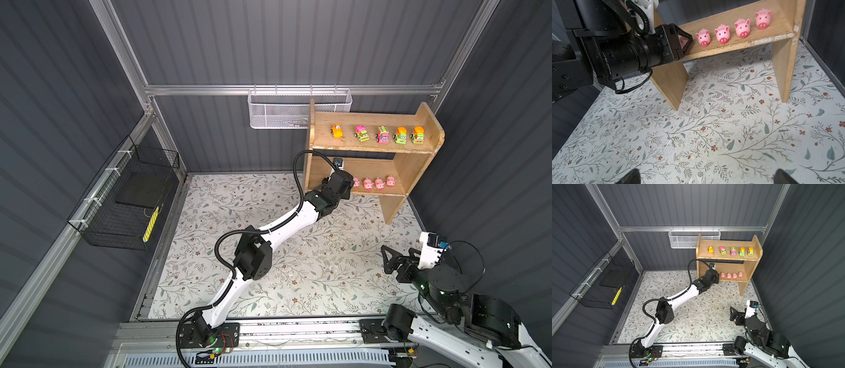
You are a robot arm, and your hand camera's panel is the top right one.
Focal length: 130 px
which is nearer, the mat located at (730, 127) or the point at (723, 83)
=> It looks like the mat located at (730, 127) is nearer.
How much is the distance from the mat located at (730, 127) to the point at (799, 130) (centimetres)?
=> Looks like 18.6 centimetres.
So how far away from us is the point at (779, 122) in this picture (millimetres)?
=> Close to 363 millimetres.
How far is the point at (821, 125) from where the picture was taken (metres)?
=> 0.319 metres.
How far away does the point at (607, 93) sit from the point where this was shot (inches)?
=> The depth is 32.9 inches.
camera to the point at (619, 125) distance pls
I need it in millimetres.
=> Its depth is about 605 millimetres.
